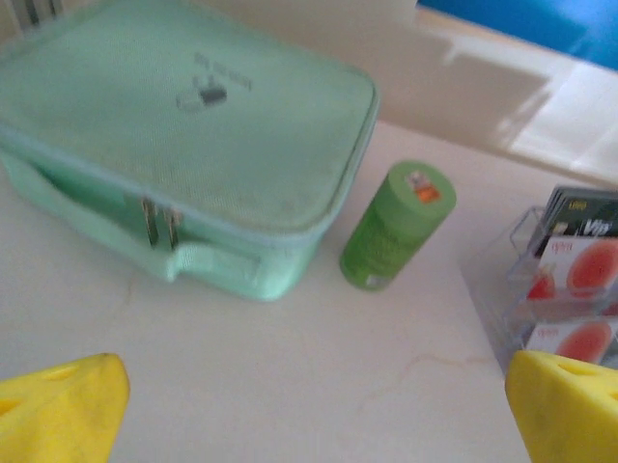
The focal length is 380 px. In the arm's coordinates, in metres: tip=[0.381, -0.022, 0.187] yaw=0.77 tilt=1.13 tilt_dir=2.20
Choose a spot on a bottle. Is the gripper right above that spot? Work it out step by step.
Bottle: pixel (415, 198)
Where the gripper would land: below the picture
Error right in the picture ~ 0.086 m
Error up in the picture ~ 0.136 m
Picture right, in the arm's axes = (cos(yaw), sin(yaw)) = (cos(0.77), sin(0.77)) = (0.718, 0.696)
Picture up, in the arm's axes = (-sin(yaw), cos(yaw)) = (-0.696, 0.718)
Move = error right * picture right + error up * picture up = 0.086 * (0.718, 0.696) + 0.136 * (-0.696, 0.718) = (-0.033, 0.158) m
Goal = tip + move = (0.381, -0.022) + (-0.033, 0.158) = (0.348, 0.136) m
Distance to move = sqrt((-0.033)**2 + 0.158**2) = 0.161 m
Lined up (within 0.02 m)? 0.161 >= 0.02, so no
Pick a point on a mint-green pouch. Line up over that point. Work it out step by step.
Mint-green pouch: pixel (198, 144)
Where the gripper would land: below the picture
Error right in the picture ~ -0.055 m
Error up in the picture ~ 0.169 m
Picture right, in the arm's axes = (cos(yaw), sin(yaw)) = (cos(0.77), sin(0.77)) = (0.718, 0.696)
Picture up, in the arm's axes = (-sin(yaw), cos(yaw)) = (-0.696, 0.718)
Move = error right * picture right + error up * picture up = -0.055 * (0.718, 0.696) + 0.169 * (-0.696, 0.718) = (-0.157, 0.083) m
Goal = tip + move = (0.381, -0.022) + (-0.157, 0.083) = (0.224, 0.061) m
Distance to move = sqrt((-0.157)**2 + 0.083**2) = 0.178 m
Lined up before the move (within 0.02 m)? 0.178 >= 0.02, so no
